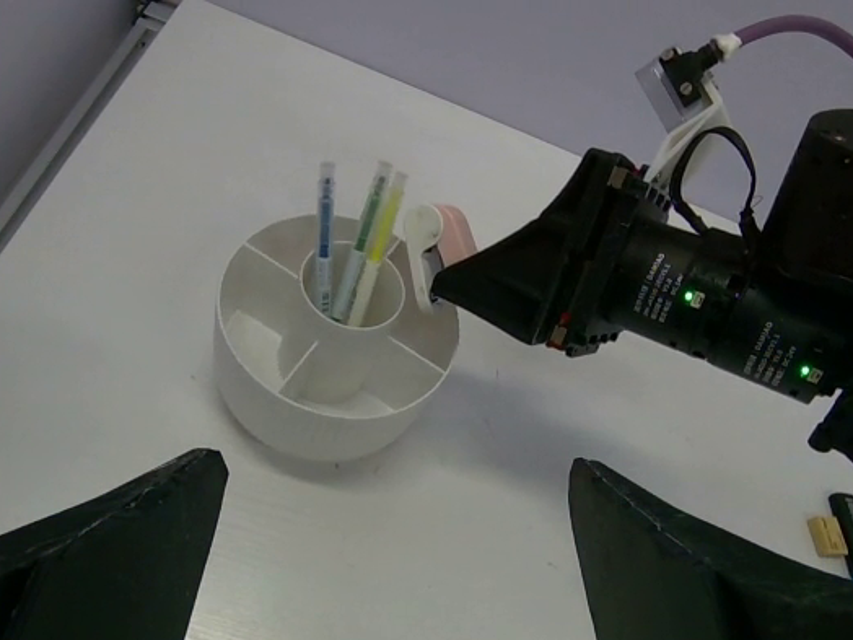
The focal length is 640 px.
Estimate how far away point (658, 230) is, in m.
0.31
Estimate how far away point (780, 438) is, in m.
0.59
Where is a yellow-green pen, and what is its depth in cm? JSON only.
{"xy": [388, 219], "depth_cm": 36.4}
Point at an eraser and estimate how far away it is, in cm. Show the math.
Position in the image: (826, 528)
Edge pixels: (821, 516), (835, 558)
Size in pixels = √((835 − 821)² + (558 − 516)²) = 44 px
Real size ≈ 3.5 cm
Depth = focal length × real size ÷ size in pixels = 640 × 3.5 ÷ 44 = 50.9 cm
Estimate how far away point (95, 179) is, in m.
0.49
